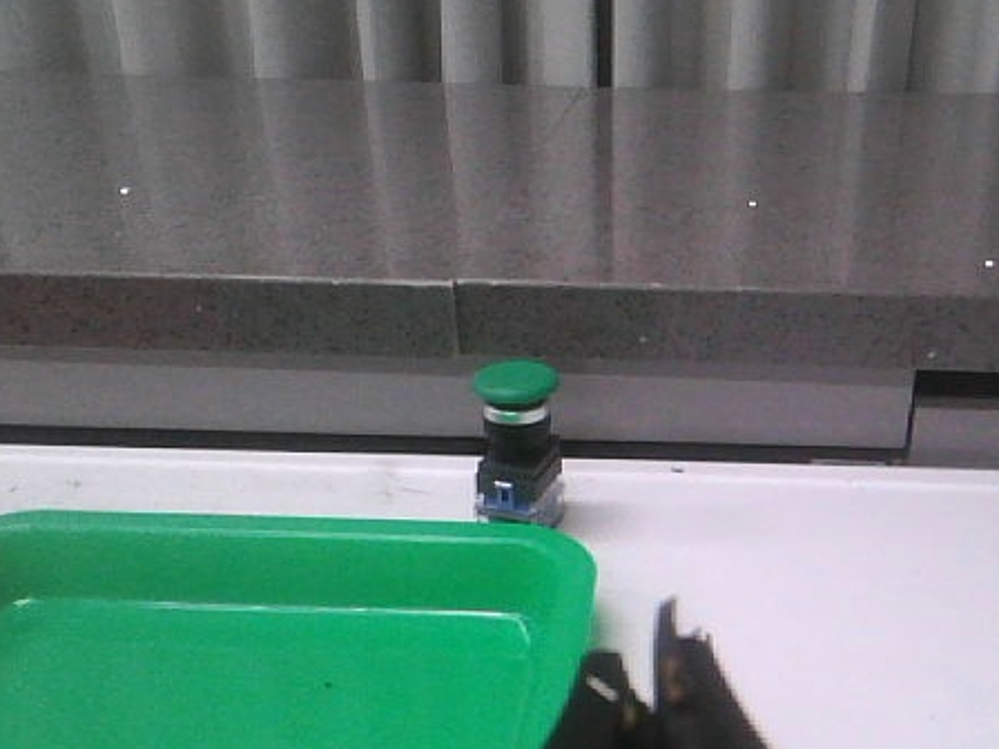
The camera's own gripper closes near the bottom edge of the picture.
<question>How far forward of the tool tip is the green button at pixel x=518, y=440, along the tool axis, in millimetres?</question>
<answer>337 mm forward.</answer>
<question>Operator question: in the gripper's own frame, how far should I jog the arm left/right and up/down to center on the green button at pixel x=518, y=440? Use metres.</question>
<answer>It's 0.053 m to the left and 0.096 m down in the gripper's frame.</answer>
